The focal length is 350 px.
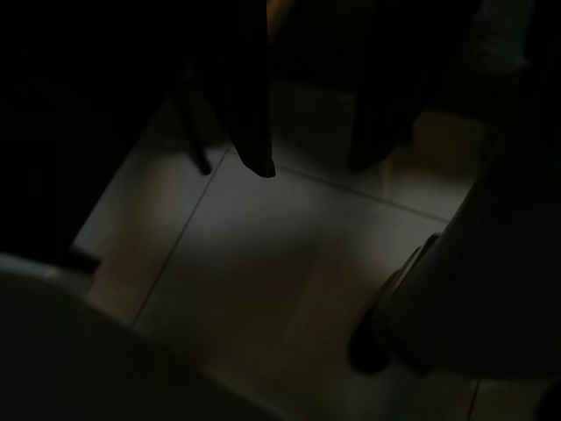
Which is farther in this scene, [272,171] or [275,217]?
[275,217]

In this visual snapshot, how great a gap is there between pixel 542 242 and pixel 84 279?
0.709 metres

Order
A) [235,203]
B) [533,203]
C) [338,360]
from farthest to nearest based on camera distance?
[235,203]
[338,360]
[533,203]

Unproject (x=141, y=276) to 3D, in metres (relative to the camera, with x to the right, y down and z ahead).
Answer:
(-0.260, 0.114, 0.648)

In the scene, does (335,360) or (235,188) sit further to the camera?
(235,188)

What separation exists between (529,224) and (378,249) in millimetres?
407

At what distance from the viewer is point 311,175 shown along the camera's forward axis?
0.633m

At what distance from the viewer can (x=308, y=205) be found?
61.5 cm

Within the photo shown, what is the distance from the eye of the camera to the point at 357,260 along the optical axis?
566 mm

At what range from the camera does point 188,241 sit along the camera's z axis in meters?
0.652

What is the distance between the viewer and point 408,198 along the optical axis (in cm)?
58.4

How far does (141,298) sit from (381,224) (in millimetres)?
448

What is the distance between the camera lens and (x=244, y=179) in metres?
0.662

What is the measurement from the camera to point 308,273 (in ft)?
1.889

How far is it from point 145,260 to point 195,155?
22.9 cm

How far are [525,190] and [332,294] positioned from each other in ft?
1.363

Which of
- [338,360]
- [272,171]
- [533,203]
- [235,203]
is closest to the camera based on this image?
[272,171]

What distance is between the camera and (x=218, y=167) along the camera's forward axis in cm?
69.0

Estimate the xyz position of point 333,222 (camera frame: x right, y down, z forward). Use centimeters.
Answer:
(9.1, 1.1, 59.6)

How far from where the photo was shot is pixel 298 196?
624mm

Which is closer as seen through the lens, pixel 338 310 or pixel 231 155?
pixel 338 310

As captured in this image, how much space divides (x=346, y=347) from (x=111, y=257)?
47.3cm

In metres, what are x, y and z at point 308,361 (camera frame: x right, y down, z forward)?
(0.044, 0.224, 0.532)
